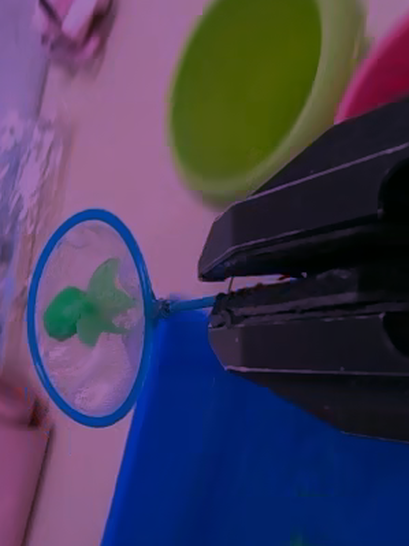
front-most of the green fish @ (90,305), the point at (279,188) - the point at (279,188)
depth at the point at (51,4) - 0.561 metres
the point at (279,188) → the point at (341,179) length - 0.009 metres
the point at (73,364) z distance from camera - 0.194 metres
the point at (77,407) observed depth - 0.191 metres
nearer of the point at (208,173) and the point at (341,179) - the point at (341,179)
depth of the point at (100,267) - 0.191 metres
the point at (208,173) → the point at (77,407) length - 0.141 metres
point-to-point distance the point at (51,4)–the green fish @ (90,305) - 0.476 metres
